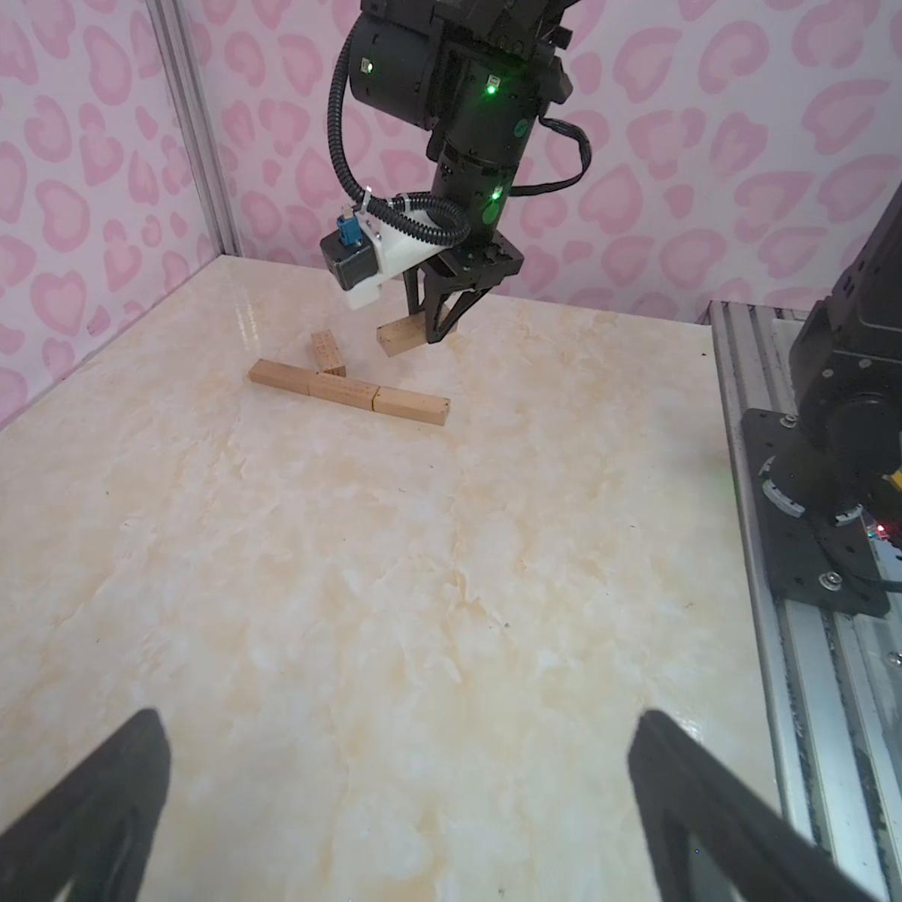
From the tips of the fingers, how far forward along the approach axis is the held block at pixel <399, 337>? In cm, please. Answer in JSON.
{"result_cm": 40.0}
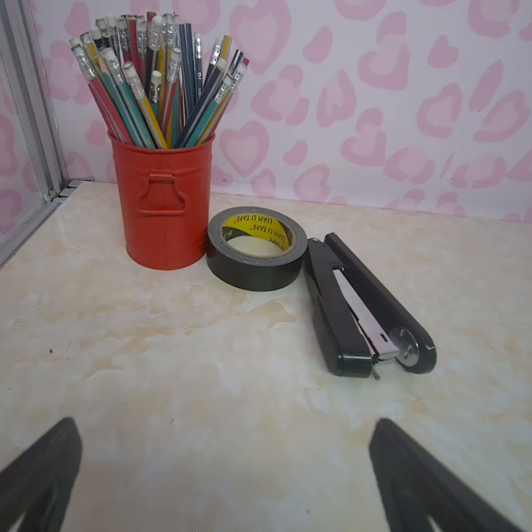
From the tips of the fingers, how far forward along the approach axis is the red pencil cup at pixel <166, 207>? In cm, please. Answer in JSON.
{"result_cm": 19.8}
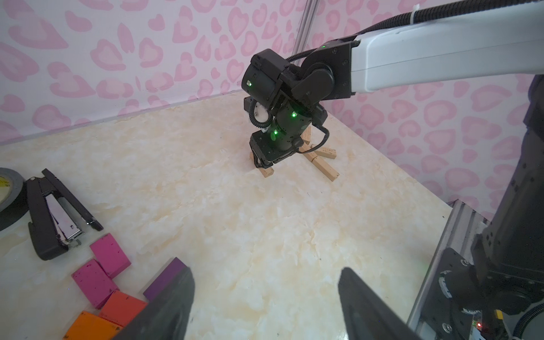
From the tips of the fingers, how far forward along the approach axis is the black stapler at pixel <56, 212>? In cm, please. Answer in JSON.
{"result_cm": 17.9}
